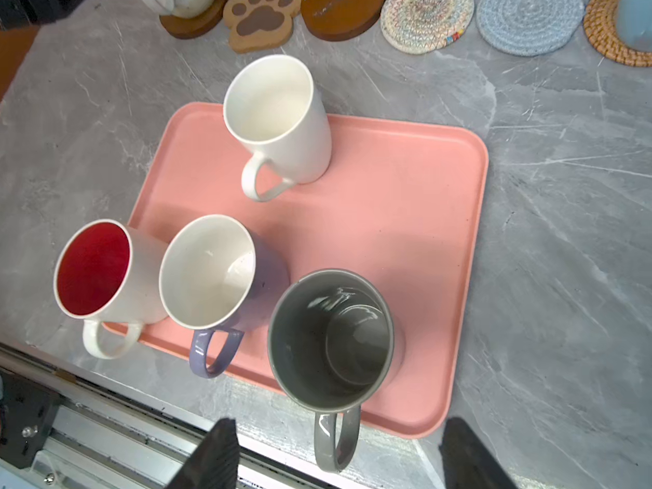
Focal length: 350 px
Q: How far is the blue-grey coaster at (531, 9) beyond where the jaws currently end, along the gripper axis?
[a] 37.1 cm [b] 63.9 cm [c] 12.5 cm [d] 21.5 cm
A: [a] 37.1 cm
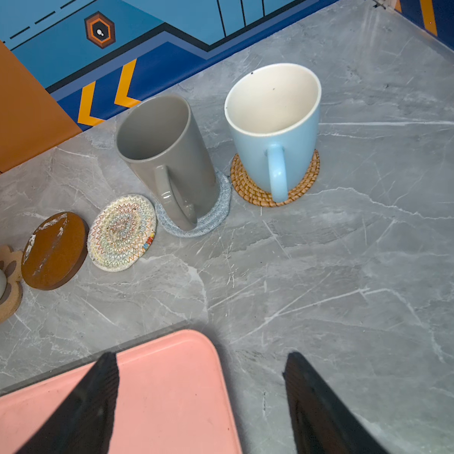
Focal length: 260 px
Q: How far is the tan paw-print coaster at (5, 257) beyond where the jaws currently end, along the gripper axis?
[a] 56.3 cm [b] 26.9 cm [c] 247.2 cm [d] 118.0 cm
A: [b] 26.9 cm
